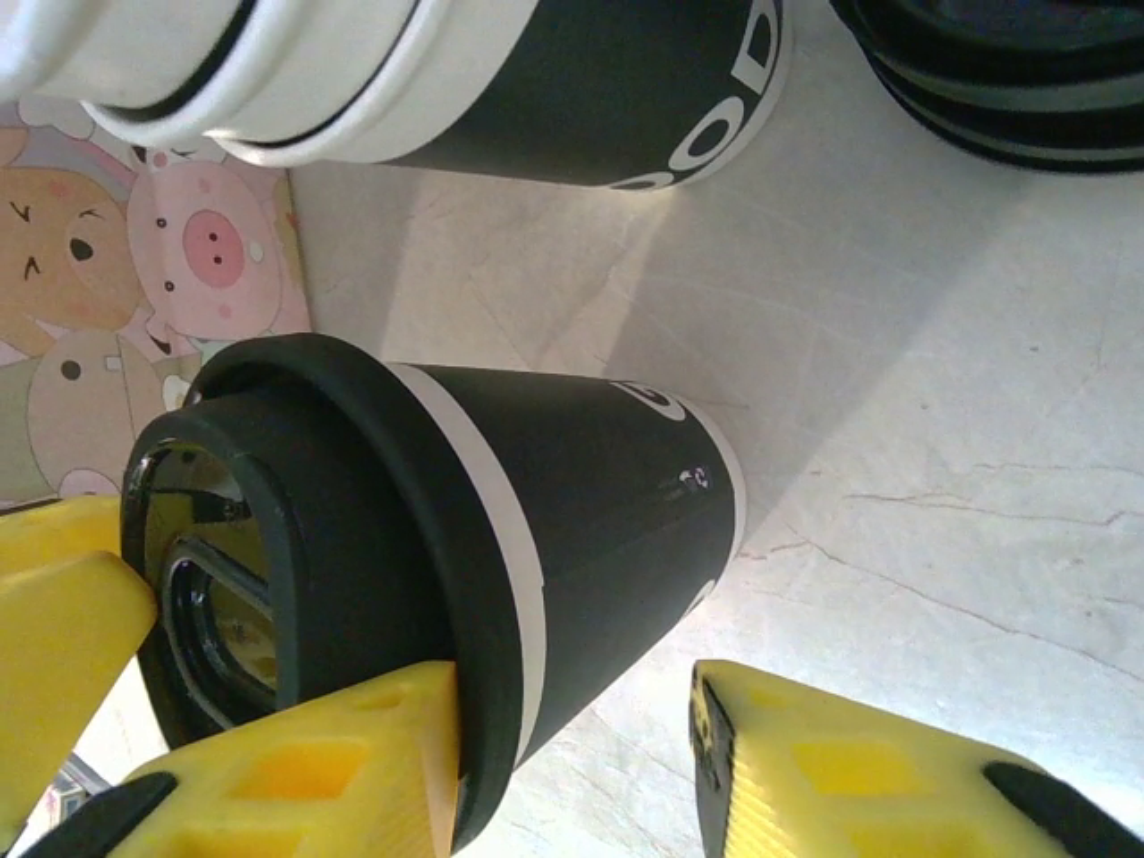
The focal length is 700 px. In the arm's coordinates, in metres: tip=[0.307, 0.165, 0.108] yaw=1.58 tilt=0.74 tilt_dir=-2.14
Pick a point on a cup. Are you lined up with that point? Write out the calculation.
Cup: pixel (344, 519)
Spot straight below the gripper: (574, 696)
Offset right in the picture ≈ -0.021 m
Offset up in the picture ≈ 0.025 m
Picture right, in the arm's axes = (cos(yaw), sin(yaw)) = (cos(1.58), sin(1.58)) = (-0.009, 1.000)
Picture up, in the arm's axes = (-sin(yaw), cos(yaw)) = (-1.000, -0.009)
Move = offset right × picture right + offset up × picture up = -0.021 × (-0.009, 1.000) + 0.025 × (-1.000, -0.009) = (-0.025, -0.021) m
Target = tip + move = (0.307, 0.165) + (-0.025, -0.021) = (0.282, 0.144) m
Length of the move = √((-0.025)² + (-0.021)²) = 0.033 m
Lined up (within 0.02 m)? 0.033 ≥ 0.02, so no
